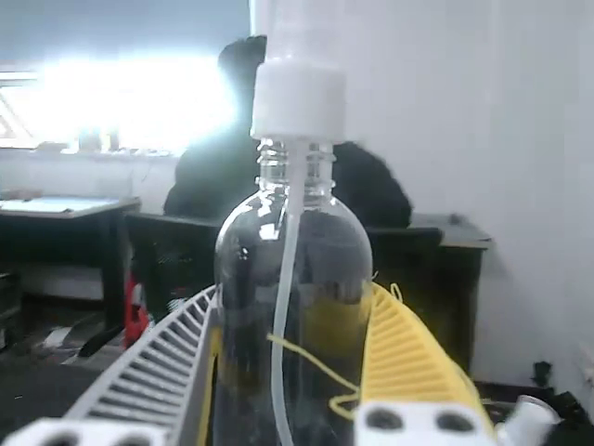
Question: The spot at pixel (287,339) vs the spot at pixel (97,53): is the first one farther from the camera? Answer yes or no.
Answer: no

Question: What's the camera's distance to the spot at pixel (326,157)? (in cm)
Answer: about 11.0 cm

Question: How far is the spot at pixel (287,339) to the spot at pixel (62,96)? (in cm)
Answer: about 280.0 cm

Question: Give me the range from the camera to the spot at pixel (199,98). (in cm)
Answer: about 227.0 cm

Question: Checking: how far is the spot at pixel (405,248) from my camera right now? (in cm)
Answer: about 59.9 cm

